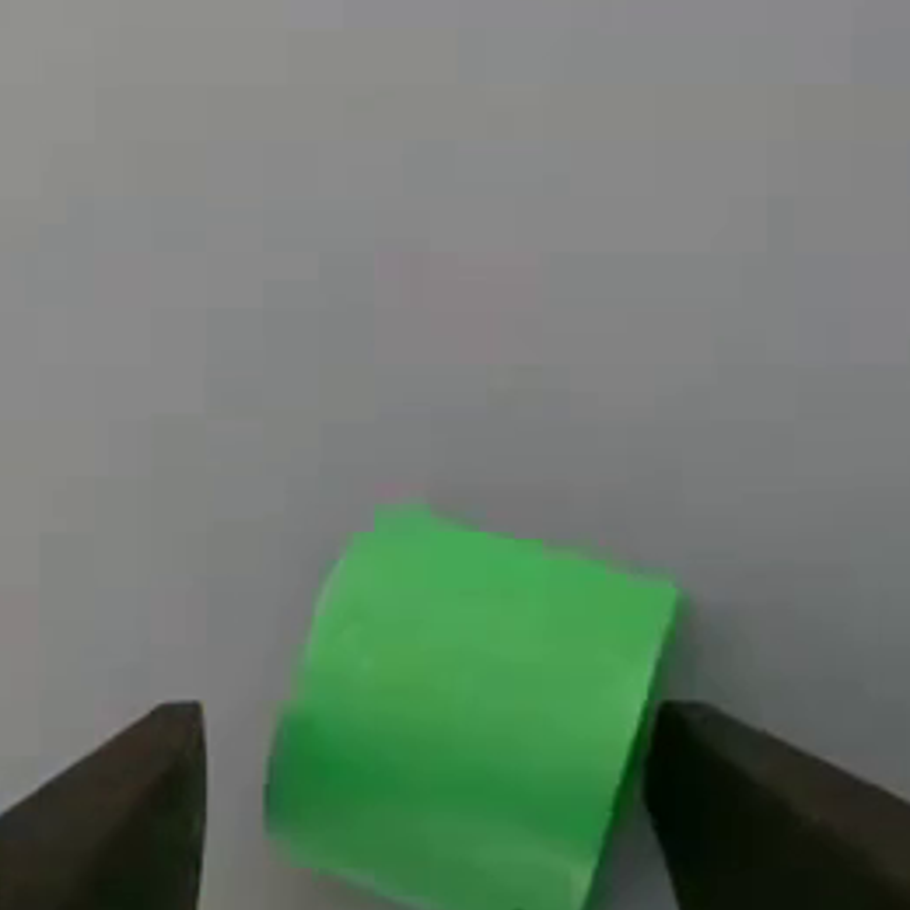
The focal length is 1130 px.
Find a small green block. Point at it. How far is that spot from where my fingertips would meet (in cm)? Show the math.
Where the fingertips would meet: pixel (429, 744), depth ≈ 10.9 cm
Small green block: pixel (467, 729), depth ≈ 9.6 cm
Forward = object depth − fingertip depth = 9.6 − 10.9 = -1.3 cm
Right of the fingertips ≈ 0.2 cm
Down from the fingertips ≈ -0.3 cm
Total distance = √(forward² + right² + down²) = √((-1.3)² + 0.2² + (-0.3)²) = 1.3 cm
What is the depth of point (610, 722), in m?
0.09
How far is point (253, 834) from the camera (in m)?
0.12
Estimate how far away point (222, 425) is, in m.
0.12
